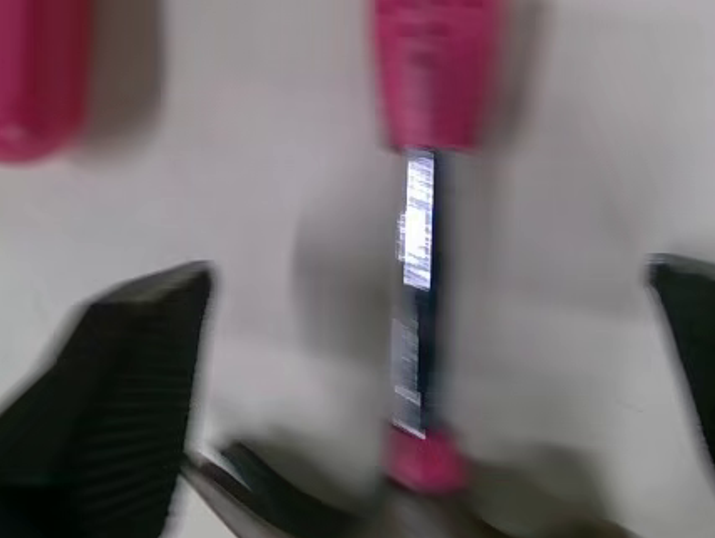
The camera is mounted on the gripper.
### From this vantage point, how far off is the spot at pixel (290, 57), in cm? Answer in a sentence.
The spot at pixel (290, 57) appears at a camera distance of 10.8 centimetres.

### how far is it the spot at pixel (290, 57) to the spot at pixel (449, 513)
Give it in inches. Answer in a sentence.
The actual distance between the spot at pixel (290, 57) and the spot at pixel (449, 513) is close to 3.0 inches.

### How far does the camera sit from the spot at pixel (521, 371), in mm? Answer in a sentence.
In this image, the depth of the spot at pixel (521, 371) is roughly 107 millimetres.

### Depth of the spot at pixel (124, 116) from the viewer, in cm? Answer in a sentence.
The distance between the lens and the spot at pixel (124, 116) is 11.5 centimetres.

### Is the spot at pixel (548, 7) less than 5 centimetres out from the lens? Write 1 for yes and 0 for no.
0

